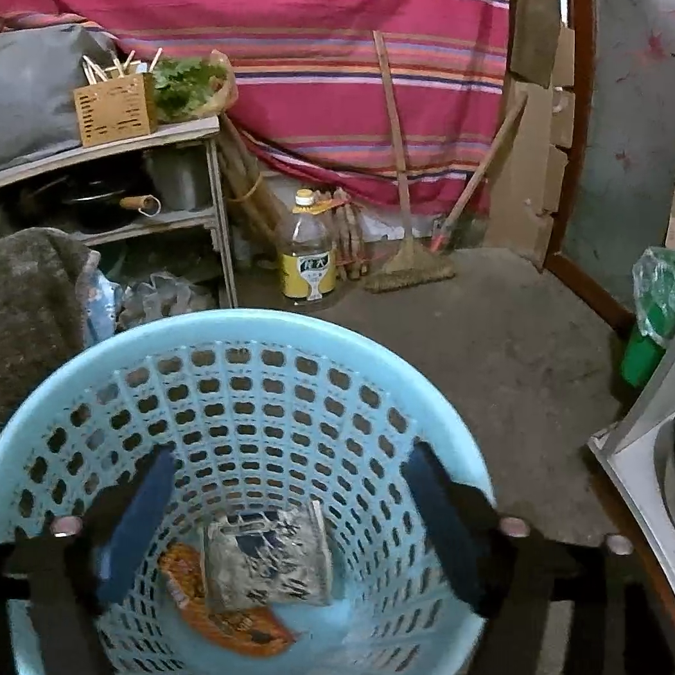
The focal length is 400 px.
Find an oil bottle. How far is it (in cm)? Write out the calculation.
Position in the image: (306, 251)
Edges: (301, 189), (310, 303)
Size in pixels = √((310 - 301)² + (303 - 189)²) = 114 px
Actual size ≈ 31.2 cm
Distance = focal length × actual size / size in pixels = 400 × 31.2 / 114 = 109.5 cm
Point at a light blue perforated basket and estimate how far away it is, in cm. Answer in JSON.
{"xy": [278, 411], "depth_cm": 28.5}
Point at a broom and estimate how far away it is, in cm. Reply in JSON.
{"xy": [413, 266], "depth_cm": 120.4}
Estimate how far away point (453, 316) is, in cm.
108.0
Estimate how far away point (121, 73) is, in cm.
60.5
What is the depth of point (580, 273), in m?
1.112
